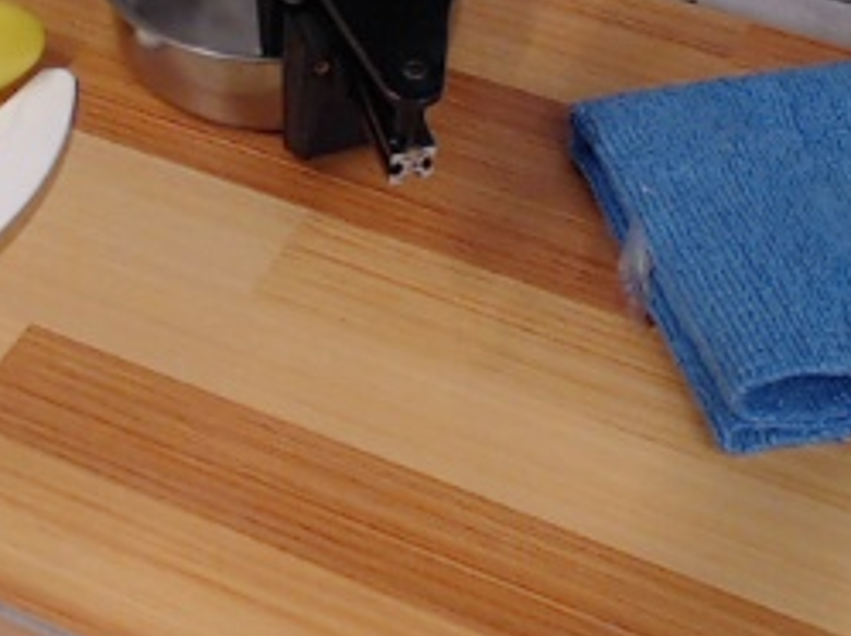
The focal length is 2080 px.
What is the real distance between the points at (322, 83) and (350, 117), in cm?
3.0
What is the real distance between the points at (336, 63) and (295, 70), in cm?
1.6
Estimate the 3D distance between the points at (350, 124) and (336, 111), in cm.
0.7
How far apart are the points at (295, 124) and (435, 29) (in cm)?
5.8
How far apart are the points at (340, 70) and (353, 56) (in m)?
0.005
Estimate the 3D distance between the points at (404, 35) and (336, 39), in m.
0.023
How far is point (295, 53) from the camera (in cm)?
46.2
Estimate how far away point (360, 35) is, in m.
0.434
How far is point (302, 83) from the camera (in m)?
0.463
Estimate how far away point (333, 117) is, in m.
0.483
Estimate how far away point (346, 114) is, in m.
0.484
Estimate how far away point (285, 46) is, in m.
0.496
